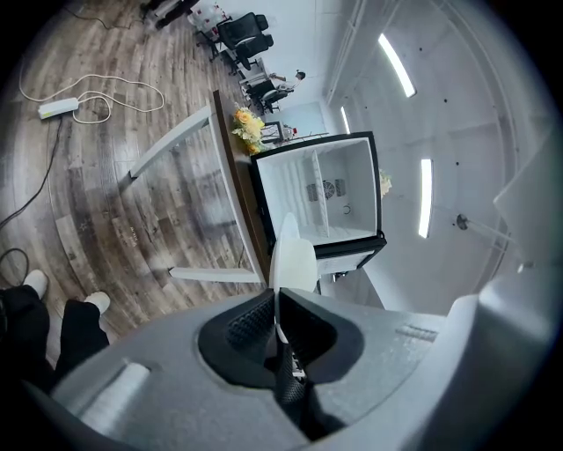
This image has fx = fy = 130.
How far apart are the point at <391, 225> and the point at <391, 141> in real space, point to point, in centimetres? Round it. 235
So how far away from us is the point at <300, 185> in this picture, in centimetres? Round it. 67
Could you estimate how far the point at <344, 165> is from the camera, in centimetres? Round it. 59
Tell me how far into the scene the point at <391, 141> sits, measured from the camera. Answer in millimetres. 2601
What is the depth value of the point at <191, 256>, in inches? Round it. 38
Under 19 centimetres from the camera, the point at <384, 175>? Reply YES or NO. NO.
